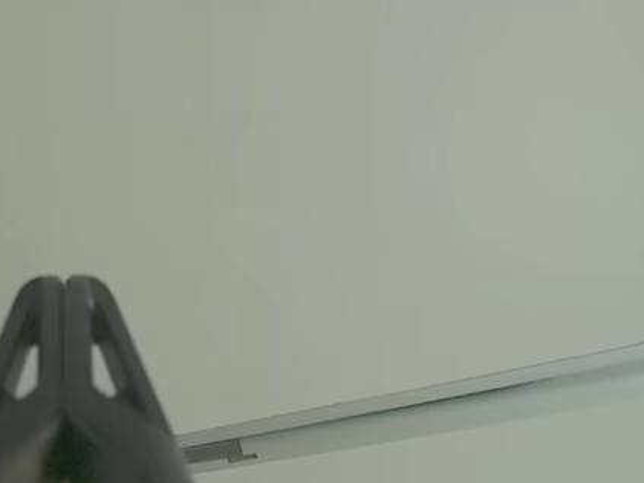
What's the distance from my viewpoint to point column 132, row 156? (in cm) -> About 67.1 cm.
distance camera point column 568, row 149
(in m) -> About 0.772 m.
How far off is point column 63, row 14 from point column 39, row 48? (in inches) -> About 1.4 in.
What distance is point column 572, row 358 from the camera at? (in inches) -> About 36.6 in.
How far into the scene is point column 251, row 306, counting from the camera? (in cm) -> About 80.0 cm.
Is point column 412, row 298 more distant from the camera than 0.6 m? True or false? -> True.
